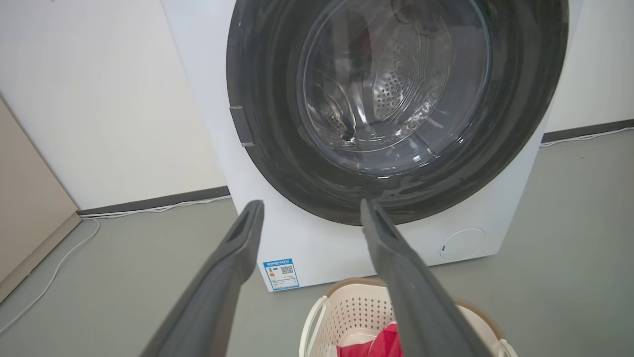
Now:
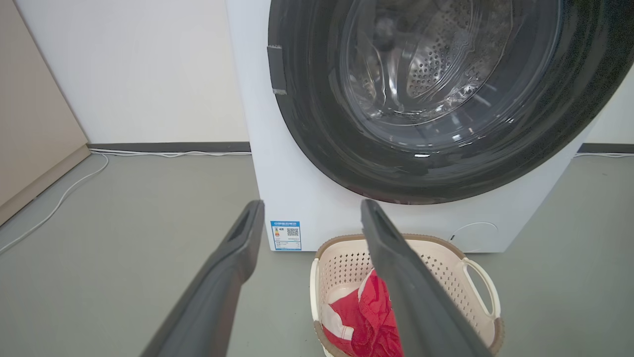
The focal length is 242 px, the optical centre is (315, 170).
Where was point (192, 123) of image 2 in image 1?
[178, 174]
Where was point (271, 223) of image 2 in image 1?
[264, 264]
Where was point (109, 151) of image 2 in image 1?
[99, 215]
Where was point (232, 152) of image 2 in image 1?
[220, 197]
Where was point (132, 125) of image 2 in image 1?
[120, 186]
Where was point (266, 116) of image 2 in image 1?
[241, 164]
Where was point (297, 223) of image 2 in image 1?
[289, 260]
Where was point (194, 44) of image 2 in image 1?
[171, 101]
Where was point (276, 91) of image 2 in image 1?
[244, 144]
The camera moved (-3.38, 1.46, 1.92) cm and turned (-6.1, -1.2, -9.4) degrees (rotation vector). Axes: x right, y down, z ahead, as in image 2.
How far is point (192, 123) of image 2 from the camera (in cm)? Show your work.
Same point in image 1: (178, 174)
Lens distortion: small
Without the rotation = (178, 174) rotated by (6.1, 1.2, 9.4) degrees = (187, 126)
Parallax in x = 187 - 192 = -5 px, too small to triangulate
Depth ~ 105.7 cm
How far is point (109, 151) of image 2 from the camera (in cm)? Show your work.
Same point in image 1: (99, 215)
Lens distortion: too large to triangulate
Depth ~ 111.8 cm
